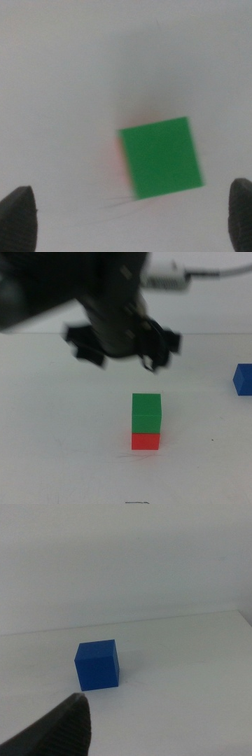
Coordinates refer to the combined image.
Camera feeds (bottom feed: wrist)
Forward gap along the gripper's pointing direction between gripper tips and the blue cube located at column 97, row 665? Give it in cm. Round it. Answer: Roughly 29 cm
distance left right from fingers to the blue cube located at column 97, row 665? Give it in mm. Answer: 104 mm left
